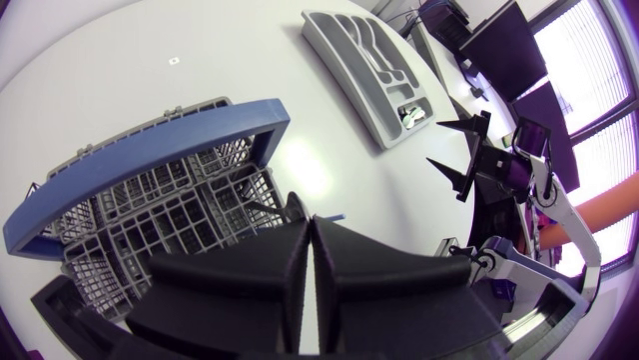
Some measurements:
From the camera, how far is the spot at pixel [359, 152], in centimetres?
roughly 42.3 cm
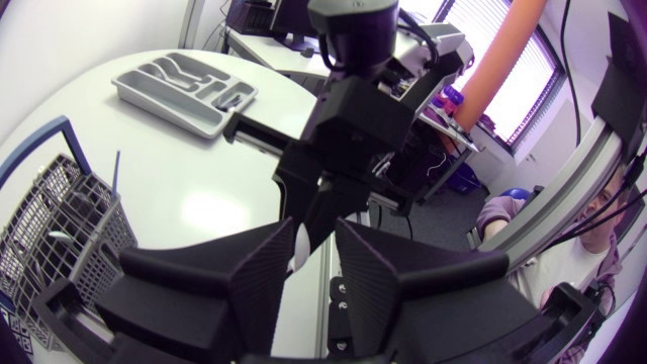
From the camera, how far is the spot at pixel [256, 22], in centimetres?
roughly 115.1 cm
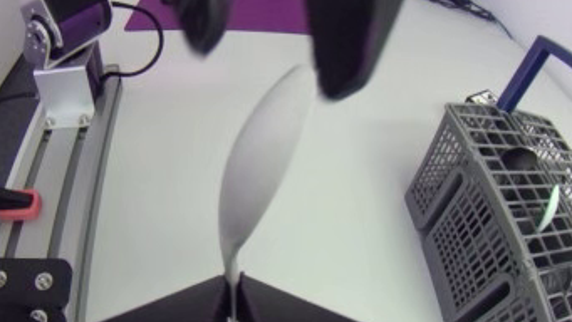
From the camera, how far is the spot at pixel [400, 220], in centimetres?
roughly 36.6 cm
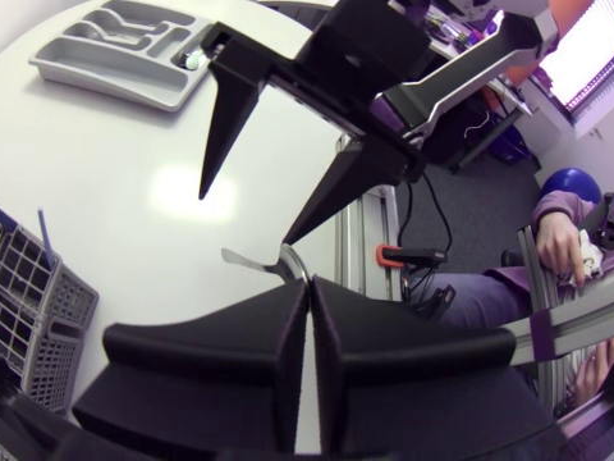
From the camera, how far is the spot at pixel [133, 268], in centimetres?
roughly 29.4 cm
